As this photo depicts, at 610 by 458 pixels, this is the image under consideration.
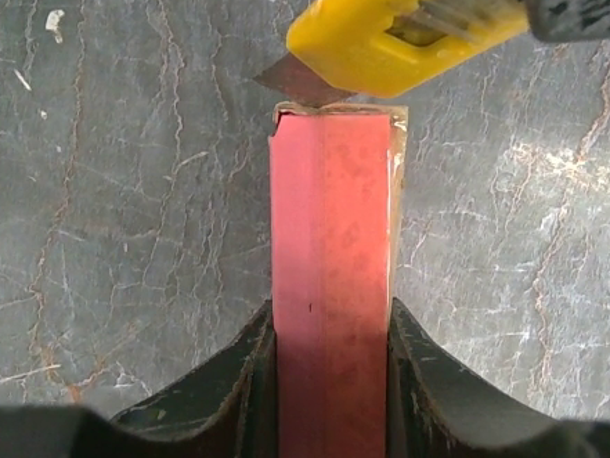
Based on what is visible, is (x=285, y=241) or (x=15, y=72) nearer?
(x=285, y=241)

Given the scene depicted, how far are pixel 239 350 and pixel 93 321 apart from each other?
11.7cm

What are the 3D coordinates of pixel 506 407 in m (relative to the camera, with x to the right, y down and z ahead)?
(0.029, 0.026, 0.077)

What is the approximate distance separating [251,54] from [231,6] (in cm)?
1.7

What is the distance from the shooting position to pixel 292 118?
0.11m

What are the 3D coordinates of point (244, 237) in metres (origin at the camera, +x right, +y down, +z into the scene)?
(-0.021, 0.003, 0.195)

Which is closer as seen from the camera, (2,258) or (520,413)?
(520,413)

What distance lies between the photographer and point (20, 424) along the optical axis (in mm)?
34

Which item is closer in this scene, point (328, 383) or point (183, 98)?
point (328, 383)

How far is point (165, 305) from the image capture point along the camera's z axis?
7.88 inches

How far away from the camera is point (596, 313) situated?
7.49 inches

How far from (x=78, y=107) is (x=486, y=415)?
0.17 meters

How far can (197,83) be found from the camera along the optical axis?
191mm

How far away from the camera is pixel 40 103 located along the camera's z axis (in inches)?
7.67

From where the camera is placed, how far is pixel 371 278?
114mm

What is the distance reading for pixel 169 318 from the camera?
20.1 centimetres

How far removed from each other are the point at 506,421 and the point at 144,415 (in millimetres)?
49
